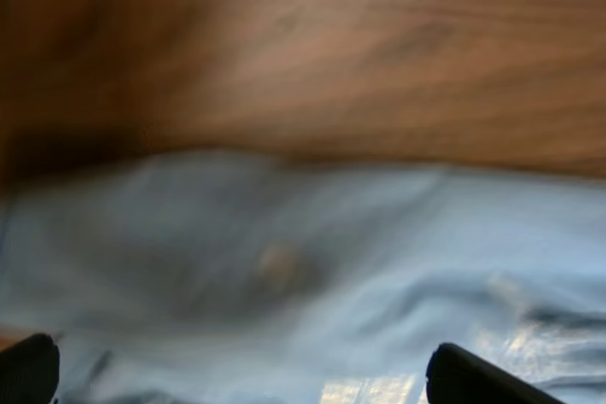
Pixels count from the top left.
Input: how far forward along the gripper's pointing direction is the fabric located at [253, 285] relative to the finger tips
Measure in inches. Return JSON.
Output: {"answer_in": 2.9}
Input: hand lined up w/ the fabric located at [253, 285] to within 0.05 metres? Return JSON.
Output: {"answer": true}
